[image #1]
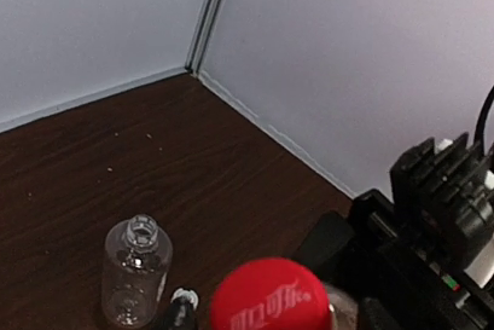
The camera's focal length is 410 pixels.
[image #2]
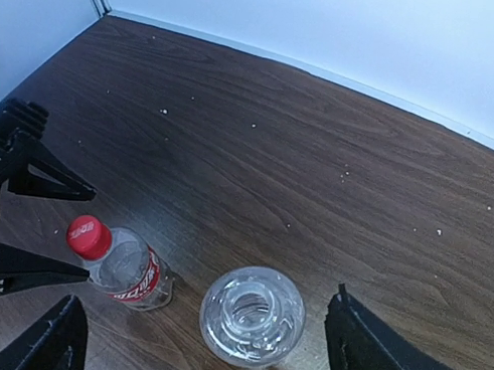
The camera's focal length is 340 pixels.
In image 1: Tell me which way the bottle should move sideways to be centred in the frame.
right
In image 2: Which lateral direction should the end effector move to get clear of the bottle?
right
